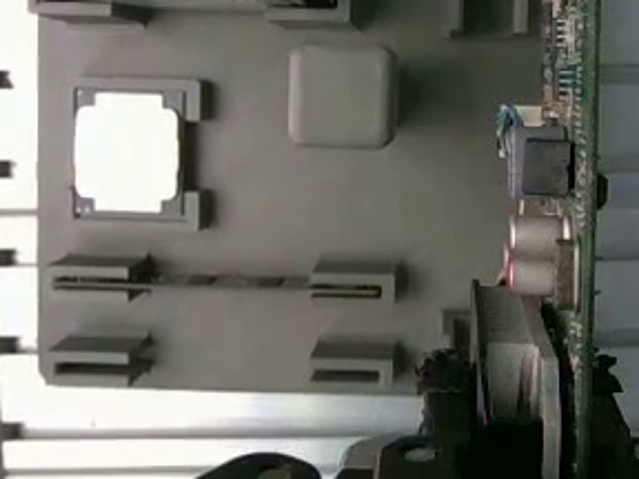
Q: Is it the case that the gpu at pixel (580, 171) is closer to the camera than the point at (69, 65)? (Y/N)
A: Y
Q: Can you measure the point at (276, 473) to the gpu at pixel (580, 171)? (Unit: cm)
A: 6.1 centimetres
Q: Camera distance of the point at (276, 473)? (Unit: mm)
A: 108 millimetres
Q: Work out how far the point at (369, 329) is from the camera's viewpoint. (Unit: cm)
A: 39.3 centimetres
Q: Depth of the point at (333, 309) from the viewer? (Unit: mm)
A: 392 millimetres
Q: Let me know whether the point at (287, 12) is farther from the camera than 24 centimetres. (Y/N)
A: Y
